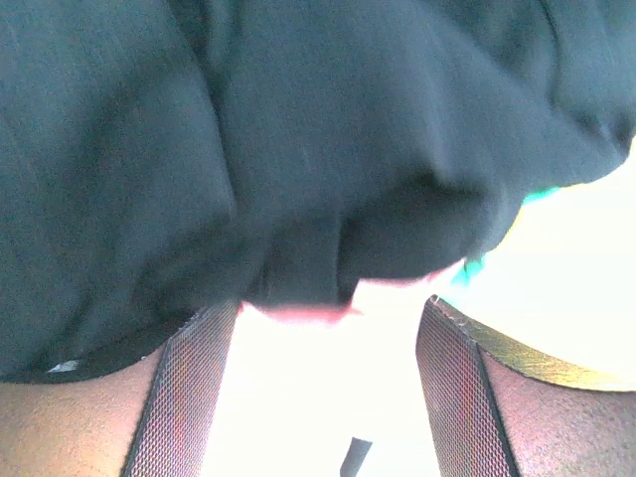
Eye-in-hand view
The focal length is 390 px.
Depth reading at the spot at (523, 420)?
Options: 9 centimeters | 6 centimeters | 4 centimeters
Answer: 6 centimeters
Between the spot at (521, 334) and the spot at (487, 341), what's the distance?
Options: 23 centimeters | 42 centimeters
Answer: 23 centimeters
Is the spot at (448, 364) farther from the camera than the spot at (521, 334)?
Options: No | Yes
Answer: No
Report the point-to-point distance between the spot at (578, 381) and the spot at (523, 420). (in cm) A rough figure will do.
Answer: 1 centimeter.
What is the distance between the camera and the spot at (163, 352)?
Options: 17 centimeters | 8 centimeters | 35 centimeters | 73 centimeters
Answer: 8 centimeters
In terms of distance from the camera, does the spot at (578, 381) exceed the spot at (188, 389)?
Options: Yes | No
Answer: No
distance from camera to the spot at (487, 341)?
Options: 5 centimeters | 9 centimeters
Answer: 9 centimeters
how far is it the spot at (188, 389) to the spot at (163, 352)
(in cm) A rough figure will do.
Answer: 2 centimeters.
